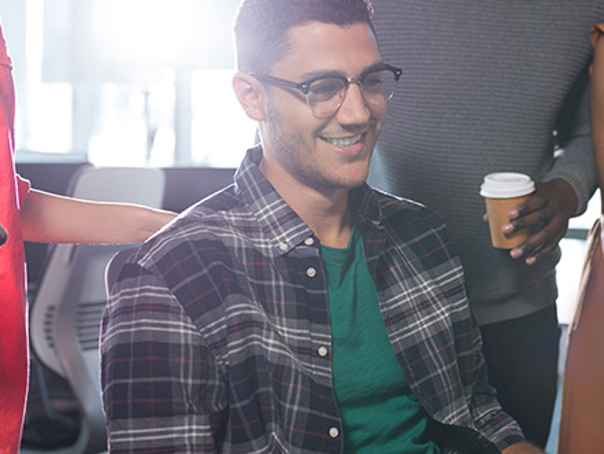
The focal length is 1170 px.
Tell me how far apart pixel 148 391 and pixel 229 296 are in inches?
6.3

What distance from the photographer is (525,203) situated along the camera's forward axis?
1.79 metres

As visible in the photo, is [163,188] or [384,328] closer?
[384,328]

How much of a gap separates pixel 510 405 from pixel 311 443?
549mm

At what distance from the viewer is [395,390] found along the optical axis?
156cm

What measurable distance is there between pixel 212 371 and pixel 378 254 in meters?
0.33

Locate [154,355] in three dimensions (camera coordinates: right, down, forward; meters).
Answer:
(-0.17, 0.15, 1.36)

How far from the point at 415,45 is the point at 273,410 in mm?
933

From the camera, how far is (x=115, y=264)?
1487 millimetres

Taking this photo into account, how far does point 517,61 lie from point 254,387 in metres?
0.97

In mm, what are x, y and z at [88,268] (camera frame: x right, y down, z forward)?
(-573, 110, 3194)

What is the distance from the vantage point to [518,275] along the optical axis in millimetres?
2145

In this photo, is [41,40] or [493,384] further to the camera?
[41,40]

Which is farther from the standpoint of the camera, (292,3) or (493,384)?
(493,384)

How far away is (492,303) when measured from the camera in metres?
2.15

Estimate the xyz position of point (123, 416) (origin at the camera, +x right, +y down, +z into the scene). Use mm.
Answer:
(-200, 212, 1339)

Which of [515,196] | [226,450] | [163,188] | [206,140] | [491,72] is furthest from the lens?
[206,140]

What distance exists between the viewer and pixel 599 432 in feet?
6.60

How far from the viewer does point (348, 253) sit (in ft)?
5.30

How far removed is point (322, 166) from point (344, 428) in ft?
1.13

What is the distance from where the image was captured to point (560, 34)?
7.07ft

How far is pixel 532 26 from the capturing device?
84.4 inches

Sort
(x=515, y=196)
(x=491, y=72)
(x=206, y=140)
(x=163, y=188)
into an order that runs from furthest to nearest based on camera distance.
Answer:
(x=206, y=140) > (x=163, y=188) > (x=491, y=72) > (x=515, y=196)
